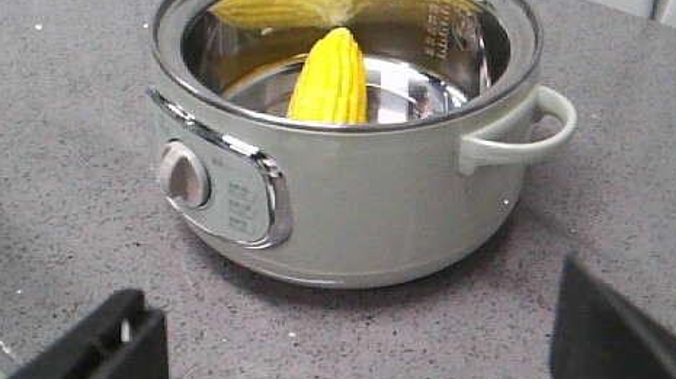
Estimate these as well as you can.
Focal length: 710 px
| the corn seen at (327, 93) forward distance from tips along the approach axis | 32.9 cm. |
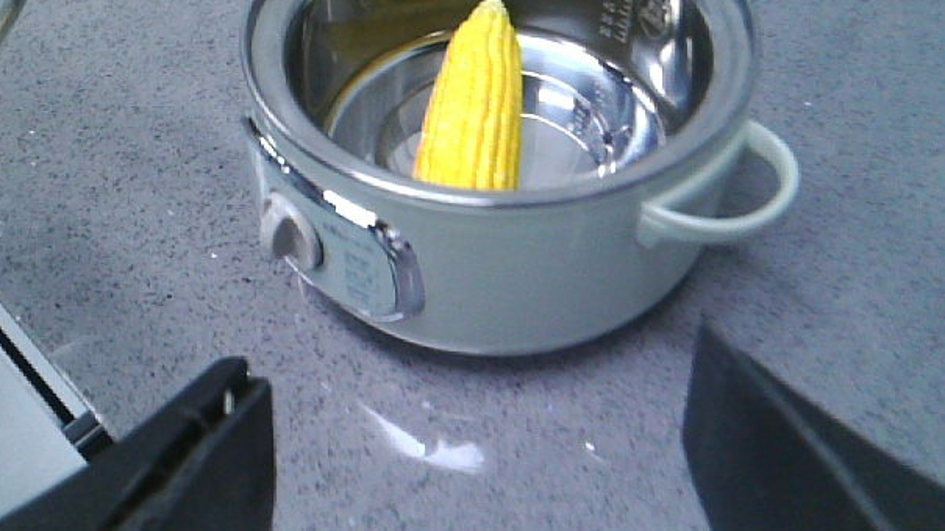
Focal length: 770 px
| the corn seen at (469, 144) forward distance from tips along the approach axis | 24.9 cm. |
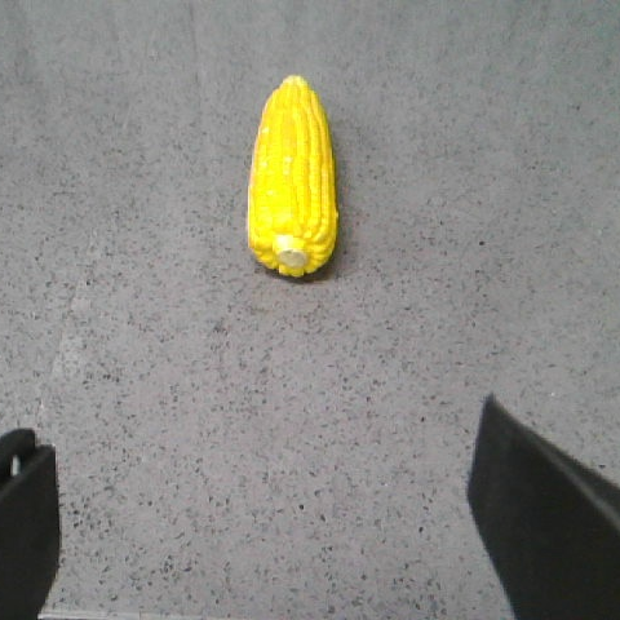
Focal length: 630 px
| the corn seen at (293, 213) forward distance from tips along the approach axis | 23.5 cm. |
